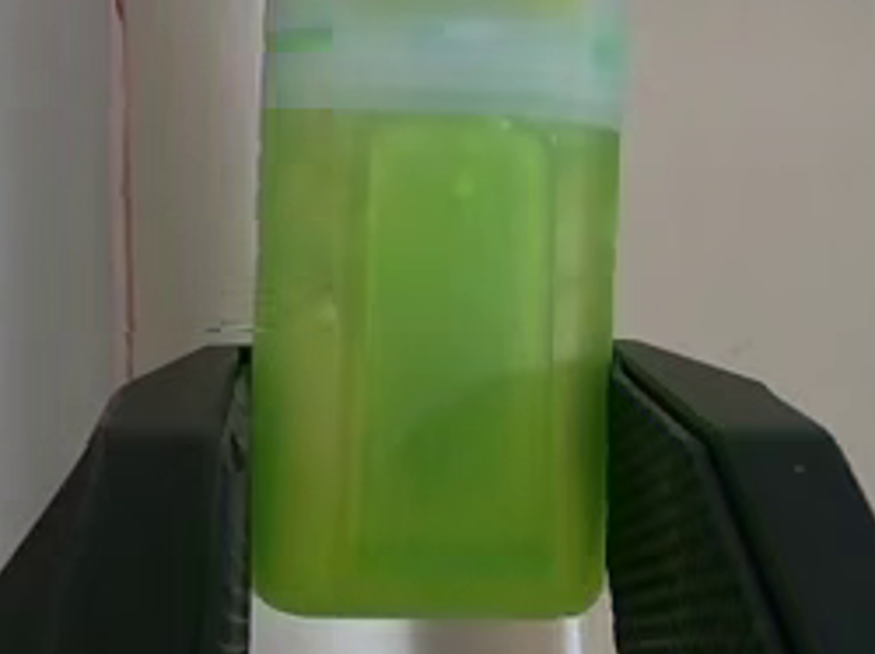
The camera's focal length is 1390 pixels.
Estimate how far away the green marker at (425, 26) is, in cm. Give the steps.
Real size ≈ 2.5 cm
Endpoints: (268, 21), (624, 33)
Apparent size = sqrt((624 - 268)^2 + (33 - 21)^2) = 356 px
Depth = focal length * real size / apparent size = 1390 * 2.5 / 356 = 9.8 cm
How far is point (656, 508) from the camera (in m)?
0.084
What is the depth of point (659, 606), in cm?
8.4
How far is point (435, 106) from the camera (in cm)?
9.3
